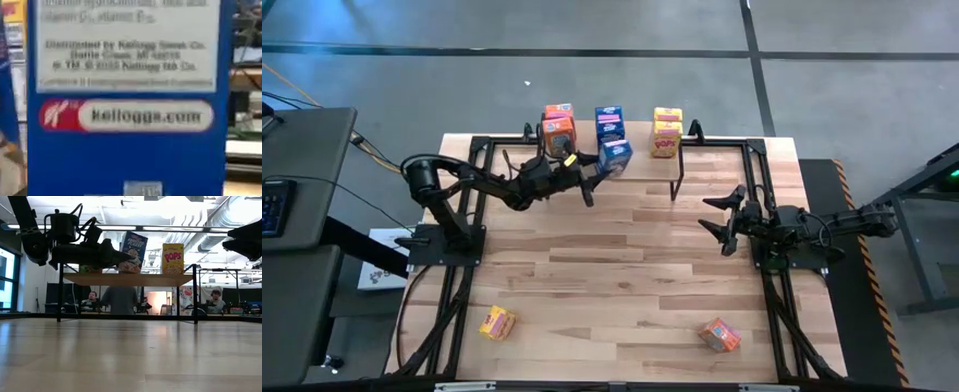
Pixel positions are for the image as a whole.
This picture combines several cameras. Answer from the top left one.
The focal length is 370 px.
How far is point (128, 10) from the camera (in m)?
0.071
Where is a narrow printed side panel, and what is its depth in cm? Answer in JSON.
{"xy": [124, 160], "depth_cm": 7.5}
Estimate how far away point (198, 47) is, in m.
0.071
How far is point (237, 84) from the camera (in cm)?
147.9
